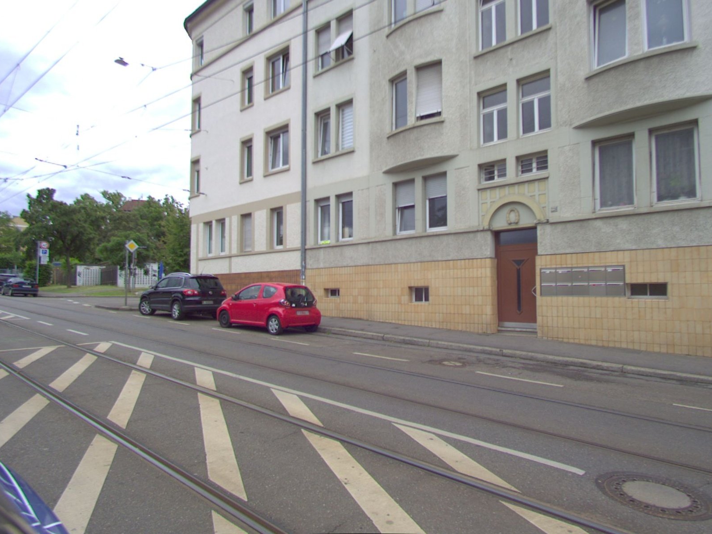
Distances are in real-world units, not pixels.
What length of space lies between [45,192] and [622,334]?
154 ft

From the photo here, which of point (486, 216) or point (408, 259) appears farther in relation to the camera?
point (408, 259)

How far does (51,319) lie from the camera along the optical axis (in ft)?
54.2

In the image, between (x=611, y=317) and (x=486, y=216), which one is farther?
(x=486, y=216)

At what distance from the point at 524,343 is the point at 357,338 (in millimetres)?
4471

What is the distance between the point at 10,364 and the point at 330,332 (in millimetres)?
7491

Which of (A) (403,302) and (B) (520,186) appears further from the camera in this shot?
(A) (403,302)

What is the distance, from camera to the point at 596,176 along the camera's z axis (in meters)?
10.4

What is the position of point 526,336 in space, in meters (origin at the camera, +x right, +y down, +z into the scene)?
(4.46, 1.76, 11.48)

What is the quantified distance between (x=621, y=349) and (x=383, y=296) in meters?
6.95

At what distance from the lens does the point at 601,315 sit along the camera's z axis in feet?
33.0

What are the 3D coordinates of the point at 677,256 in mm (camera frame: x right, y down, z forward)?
(6743, -206, 9138)

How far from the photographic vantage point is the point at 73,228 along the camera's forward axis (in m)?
41.4

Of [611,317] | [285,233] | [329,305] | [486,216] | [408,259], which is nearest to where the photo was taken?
[611,317]

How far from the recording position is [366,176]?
15.3 meters

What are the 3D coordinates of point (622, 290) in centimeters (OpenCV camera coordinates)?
(598, 52, 977)

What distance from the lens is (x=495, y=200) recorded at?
12.0 metres

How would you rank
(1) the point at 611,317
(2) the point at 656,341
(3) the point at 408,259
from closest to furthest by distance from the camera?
(2) the point at 656,341, (1) the point at 611,317, (3) the point at 408,259

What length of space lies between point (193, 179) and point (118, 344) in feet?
49.5

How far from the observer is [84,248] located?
42687mm

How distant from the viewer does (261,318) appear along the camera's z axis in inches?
504

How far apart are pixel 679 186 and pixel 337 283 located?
406 inches

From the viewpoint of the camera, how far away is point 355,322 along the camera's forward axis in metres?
15.0
